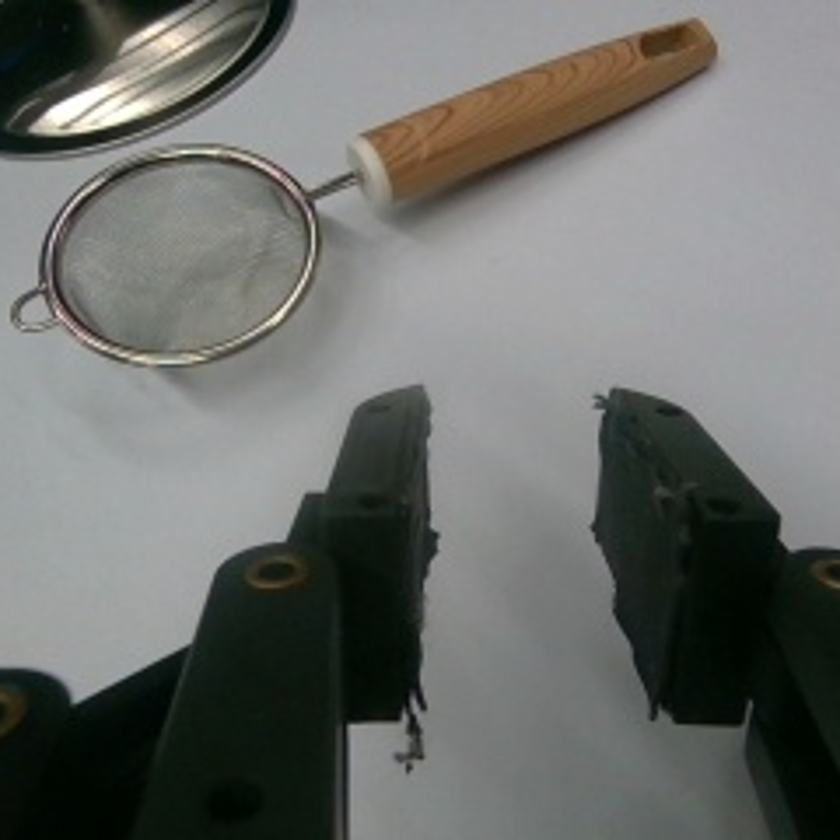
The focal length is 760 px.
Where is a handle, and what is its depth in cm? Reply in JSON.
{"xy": [411, 155], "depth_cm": 20.3}
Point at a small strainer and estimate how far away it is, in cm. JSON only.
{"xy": [180, 243], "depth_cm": 21.8}
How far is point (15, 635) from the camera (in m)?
0.173
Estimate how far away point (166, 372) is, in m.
0.207
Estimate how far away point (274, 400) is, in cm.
19.7
